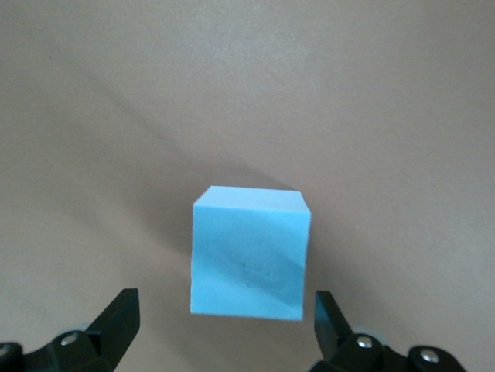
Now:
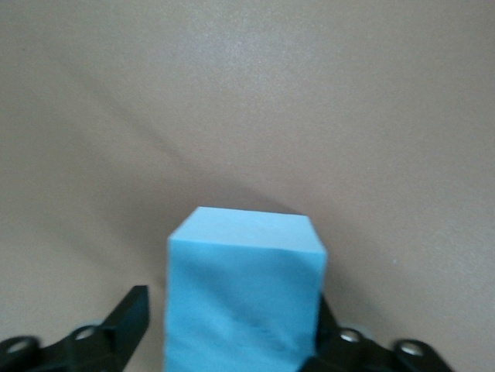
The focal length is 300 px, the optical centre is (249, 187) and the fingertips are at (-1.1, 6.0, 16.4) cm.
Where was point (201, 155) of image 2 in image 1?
[197, 142]
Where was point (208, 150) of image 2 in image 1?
[202, 138]
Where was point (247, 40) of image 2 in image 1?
[232, 47]
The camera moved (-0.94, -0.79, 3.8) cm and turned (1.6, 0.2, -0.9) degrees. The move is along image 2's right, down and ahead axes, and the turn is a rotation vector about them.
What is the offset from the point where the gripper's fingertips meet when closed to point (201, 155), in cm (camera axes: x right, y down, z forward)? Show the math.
Match in image 1: (197, 142)
Lens distortion: small
Without the rotation = (197, 142) rotated by (-1.6, -0.2, 0.9) degrees = (197, 150)
Parallax in y = 150 - 155 = -5 px, too small to triangulate
Estimated depth: about 16.7 cm
Right of the camera = (x - centre x) * depth / focal length = (201 - 249) * 16.7 / 300 = -2.7 cm
Down from the camera = (y - centre y) * depth / focal length = (155 - 187) * 16.7 / 300 = -1.8 cm
From the fingertips = (right, down, depth) - fingertips = (-2.7, -1.8, 16.7) - (-1.1, 6.0, 16.4) = (-1.6, -7.8, 0.3) cm
Is that point where the fingertips would close? no
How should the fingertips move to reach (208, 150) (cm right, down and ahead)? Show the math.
Match in image 1: (202, 138)
Lens distortion: small
Without the rotation = (202, 138) rotated by (-1.6, -0.2, 0.9) degrees = (202, 146)
Parallax in x = 202 - 208 = -6 px, too small to triangulate
Estimated depth: about 16.6 cm
Right of the camera = (x - centre x) * depth / focal length = (208 - 249) * 16.6 / 300 = -2.3 cm
Down from the camera = (y - centre y) * depth / focal length = (150 - 187) * 16.6 / 300 = -2.0 cm
From the fingertips = (right, down, depth) - fingertips = (-2.3, -2.0, 16.6) - (-1.1, 6.0, 16.4) = (-1.2, -8.0, 0.2) cm
Is that point where the fingertips would close? no
